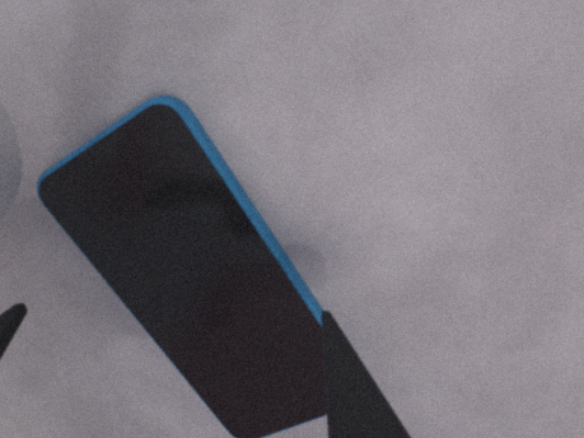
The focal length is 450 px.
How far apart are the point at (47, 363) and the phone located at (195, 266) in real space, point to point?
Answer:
Roughly 105 millimetres
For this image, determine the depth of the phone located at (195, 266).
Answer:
Roughly 174 millimetres
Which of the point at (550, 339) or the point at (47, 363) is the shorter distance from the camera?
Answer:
The point at (550, 339)
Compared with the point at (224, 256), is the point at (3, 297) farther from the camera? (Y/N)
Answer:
Y
